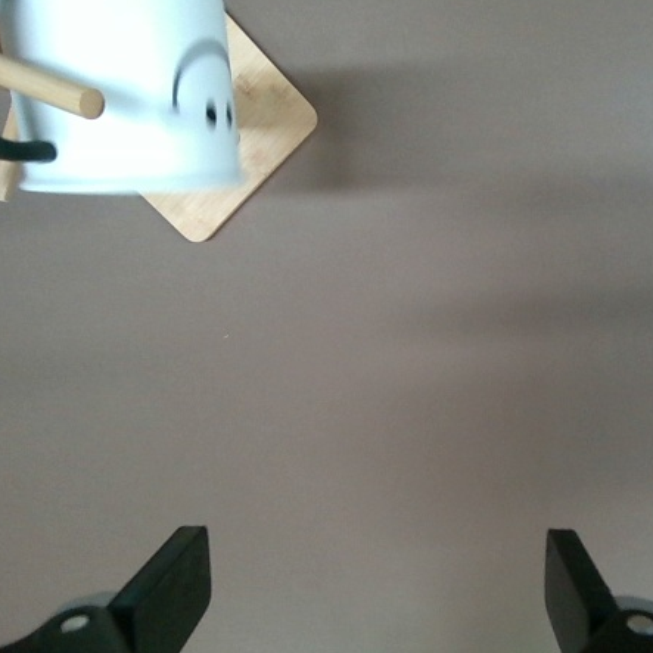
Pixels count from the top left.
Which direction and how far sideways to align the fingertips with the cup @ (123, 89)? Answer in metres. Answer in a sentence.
The side offset from the fingertips to the cup @ (123, 89) works out to 0.101 metres left.
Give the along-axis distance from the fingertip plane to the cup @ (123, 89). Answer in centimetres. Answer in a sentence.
For the fingertips to be even with the cup @ (123, 89), the arm must advance 6.6 centimetres.
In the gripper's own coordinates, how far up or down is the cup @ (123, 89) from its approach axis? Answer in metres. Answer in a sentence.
For the arm to point straight at the cup @ (123, 89), its up/down shift in the gripper frame is 0.154 metres up.
